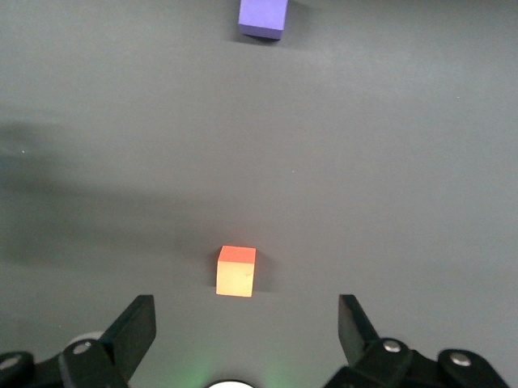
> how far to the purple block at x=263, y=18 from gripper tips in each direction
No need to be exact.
Right: 17mm, up: 266mm, forward: 288mm
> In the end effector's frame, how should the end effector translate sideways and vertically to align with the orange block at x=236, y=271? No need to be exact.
Left: 26mm, down: 106mm
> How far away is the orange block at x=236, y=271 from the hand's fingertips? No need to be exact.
Roughly 359mm
